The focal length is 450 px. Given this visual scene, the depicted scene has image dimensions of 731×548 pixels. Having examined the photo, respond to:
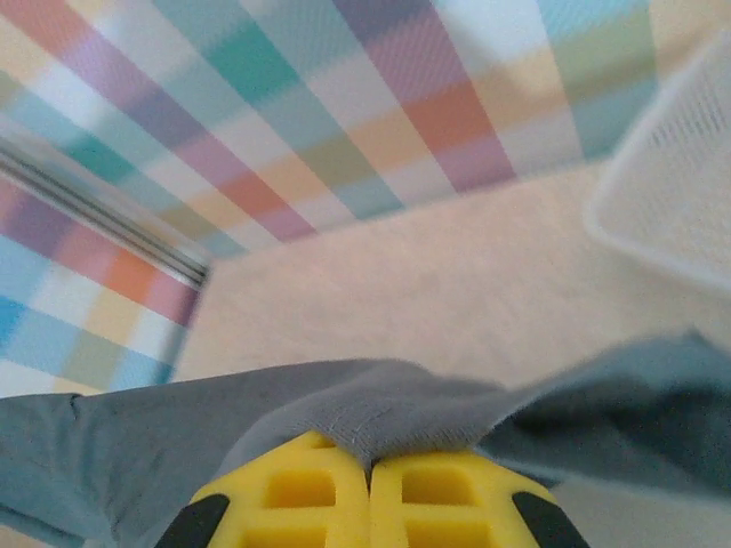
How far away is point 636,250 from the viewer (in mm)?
368

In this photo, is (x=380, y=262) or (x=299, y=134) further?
(x=380, y=262)

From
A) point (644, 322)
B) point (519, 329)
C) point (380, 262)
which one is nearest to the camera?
point (644, 322)

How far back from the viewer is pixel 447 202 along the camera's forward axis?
0.66m

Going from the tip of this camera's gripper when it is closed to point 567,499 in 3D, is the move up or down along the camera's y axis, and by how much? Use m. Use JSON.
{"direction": "down", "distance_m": 0.165}

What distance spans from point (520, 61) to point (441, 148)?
15.0 cm

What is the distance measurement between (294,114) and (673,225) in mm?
461

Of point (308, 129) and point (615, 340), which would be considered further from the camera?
point (308, 129)

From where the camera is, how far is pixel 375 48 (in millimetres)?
496

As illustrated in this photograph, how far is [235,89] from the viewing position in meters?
0.57

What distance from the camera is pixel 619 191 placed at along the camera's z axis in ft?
1.37

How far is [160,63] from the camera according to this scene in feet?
1.81

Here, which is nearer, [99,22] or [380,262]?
[99,22]

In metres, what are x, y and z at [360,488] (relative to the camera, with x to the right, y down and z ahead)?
(0.000, 0.031, 0.065)

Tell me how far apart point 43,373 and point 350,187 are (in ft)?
1.89

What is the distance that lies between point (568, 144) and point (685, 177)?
14.6cm

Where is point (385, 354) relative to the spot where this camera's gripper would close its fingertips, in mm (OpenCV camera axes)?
(32, 68, 492)

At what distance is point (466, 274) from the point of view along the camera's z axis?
1.894 ft

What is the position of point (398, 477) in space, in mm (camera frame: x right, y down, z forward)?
(6, 31, 68)

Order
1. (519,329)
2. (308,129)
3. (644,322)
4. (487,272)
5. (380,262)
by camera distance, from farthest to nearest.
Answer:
(380,262) > (308,129) > (487,272) > (519,329) > (644,322)

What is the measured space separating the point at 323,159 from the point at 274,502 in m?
0.62

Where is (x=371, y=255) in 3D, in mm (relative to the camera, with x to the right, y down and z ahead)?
(18, -31, 694)

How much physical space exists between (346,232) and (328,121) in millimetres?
209

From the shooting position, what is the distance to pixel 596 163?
1.808ft

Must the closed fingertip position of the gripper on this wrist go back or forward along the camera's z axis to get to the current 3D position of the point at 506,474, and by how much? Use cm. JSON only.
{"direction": "back", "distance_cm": 2.5}

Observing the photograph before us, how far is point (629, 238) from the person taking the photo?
0.45 meters

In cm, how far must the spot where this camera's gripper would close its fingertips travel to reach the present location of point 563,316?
44.3
